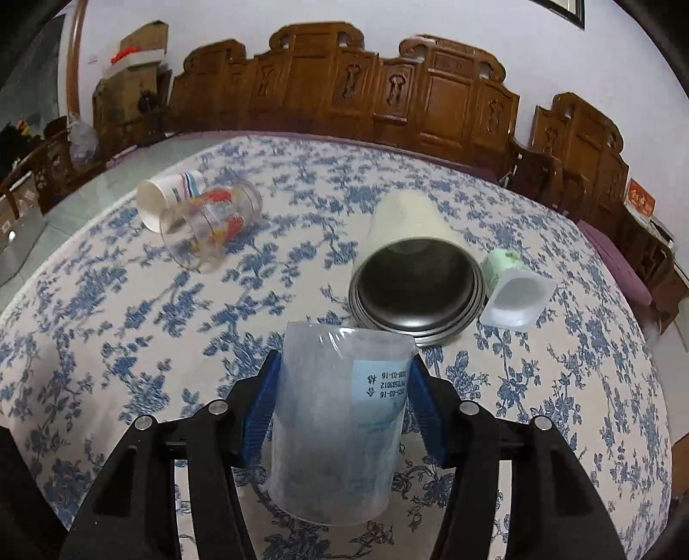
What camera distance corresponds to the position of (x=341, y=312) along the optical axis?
212 millimetres

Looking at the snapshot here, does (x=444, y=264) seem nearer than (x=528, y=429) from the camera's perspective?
No

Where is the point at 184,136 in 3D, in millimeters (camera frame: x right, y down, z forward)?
(-947, -918, 1181)

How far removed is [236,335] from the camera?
18.5 cm

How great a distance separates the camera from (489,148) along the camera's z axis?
38.46 inches

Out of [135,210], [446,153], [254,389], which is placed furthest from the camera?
[446,153]

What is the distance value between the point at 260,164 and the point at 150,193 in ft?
0.84

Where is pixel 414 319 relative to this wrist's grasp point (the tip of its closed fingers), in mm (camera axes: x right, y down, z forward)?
(54, -14, 70)

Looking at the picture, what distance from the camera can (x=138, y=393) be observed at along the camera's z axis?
0.14m

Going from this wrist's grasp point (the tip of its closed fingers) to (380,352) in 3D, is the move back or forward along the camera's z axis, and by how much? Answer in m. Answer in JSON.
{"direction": "back", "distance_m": 0.040}

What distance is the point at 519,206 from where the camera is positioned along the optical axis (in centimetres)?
47.2

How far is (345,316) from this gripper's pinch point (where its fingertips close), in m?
0.08

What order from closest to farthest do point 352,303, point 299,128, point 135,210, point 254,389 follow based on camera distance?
point 254,389
point 352,303
point 135,210
point 299,128

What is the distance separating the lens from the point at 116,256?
233 mm

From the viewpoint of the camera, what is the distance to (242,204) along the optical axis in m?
0.25

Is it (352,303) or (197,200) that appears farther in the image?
(197,200)

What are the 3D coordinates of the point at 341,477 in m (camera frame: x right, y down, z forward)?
(-0.001, 0.074, 0.086)

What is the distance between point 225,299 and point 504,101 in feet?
4.57

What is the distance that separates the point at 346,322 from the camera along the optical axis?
20.5cm

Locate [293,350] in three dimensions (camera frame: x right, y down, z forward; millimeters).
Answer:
(-19, 23, 98)

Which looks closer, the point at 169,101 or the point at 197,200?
the point at 197,200

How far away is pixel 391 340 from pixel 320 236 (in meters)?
0.21

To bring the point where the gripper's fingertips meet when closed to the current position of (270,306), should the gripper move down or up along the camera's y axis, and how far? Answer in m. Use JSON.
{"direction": "up", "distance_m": 0.023}

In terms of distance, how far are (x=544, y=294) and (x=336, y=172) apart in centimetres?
38.8

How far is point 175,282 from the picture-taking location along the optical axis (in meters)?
0.22

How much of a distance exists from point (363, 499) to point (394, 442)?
31 millimetres

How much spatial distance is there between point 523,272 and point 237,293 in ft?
0.80
